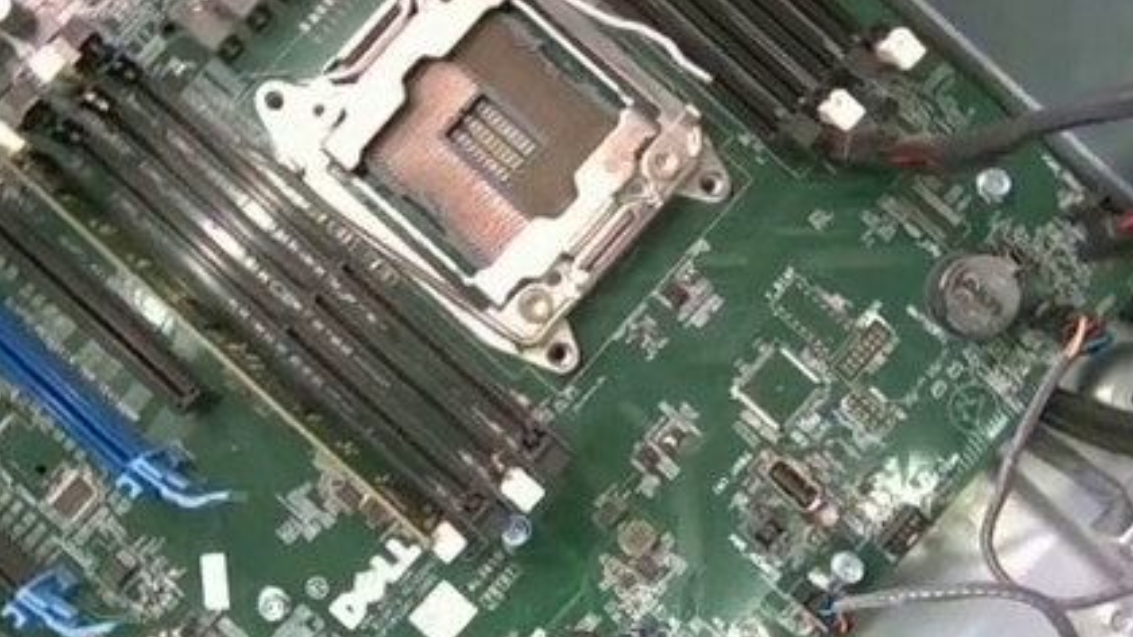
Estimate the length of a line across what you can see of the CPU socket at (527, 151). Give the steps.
True size ≈ 8.4 cm
Edges: (372, 14), (631, 243)
Apparent size = √((631 - 372)² + (243 - 14)²) = 346 px
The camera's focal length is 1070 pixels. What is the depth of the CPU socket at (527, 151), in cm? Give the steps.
Depth = focal length · true size / apparent size = 1070 · 8.4 / 346 = 26.0 cm
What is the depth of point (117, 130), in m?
0.258
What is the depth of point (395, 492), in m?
0.258
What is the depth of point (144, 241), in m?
0.261
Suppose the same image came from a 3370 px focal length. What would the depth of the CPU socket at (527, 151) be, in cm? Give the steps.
Depth = focal length · true size / apparent size = 3370 · 8.4 / 346 = 81.8 cm
